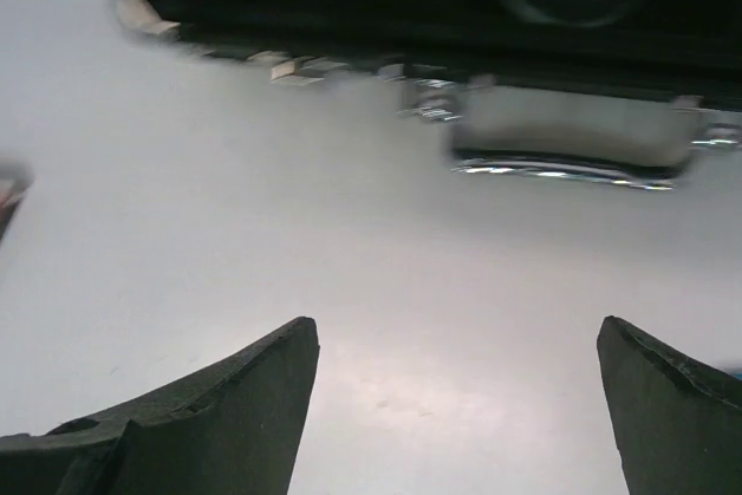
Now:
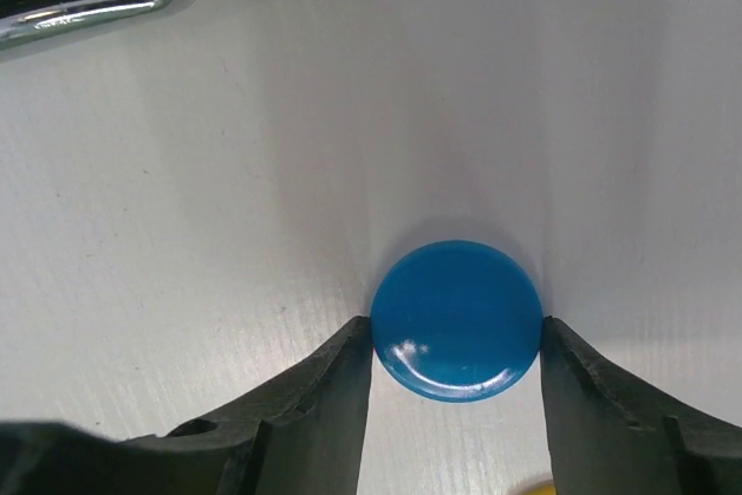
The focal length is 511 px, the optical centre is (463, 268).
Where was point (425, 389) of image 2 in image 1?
hidden
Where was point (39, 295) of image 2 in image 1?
[444, 315]
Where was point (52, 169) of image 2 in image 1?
[507, 243]
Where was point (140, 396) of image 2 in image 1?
[468, 404]
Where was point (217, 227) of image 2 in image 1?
[592, 313]
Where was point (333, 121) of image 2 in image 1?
[698, 278]
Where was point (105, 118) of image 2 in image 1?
[561, 227]
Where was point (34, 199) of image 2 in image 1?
[484, 256]
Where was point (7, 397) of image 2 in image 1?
[373, 374]
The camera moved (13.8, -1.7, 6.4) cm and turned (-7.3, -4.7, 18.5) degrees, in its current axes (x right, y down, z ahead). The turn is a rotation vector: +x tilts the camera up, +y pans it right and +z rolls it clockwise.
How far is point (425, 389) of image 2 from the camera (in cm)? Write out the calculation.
Match in image 1: hidden, so can't triangulate
Estimated depth ≈ 14.7 cm
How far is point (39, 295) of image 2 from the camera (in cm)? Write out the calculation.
Match in image 1: (444, 315)
Lens distortion: small
With the camera's turn undone = (444, 315) rotated by (7.3, 4.7, -18.5) degrees = (491, 248)
Shift in x = 491 - 39 = 452 px
Pixels from centre = 491 - 463 = 28 px
Depth = (focal length · move right - pixels from centre · move ahead) / shift = (511 · 13.8 - 28 · 6.4) / 452 = (7051.8 - 179.2) / 452 = 6872.6 / 452 = 15.2 cm
